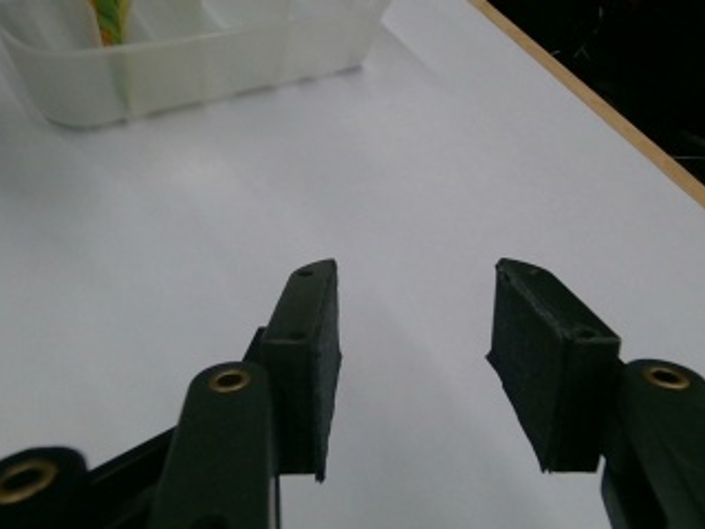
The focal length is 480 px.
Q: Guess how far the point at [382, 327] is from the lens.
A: 23.1 cm
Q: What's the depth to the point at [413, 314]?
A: 24.0 cm
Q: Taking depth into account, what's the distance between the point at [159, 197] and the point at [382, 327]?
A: 12.9 cm
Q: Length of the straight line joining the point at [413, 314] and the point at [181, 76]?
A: 17.5 cm
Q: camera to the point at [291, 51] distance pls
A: 29.3 cm
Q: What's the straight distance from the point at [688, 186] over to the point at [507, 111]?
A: 17.2 cm
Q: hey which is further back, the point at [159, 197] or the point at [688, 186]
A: the point at [688, 186]
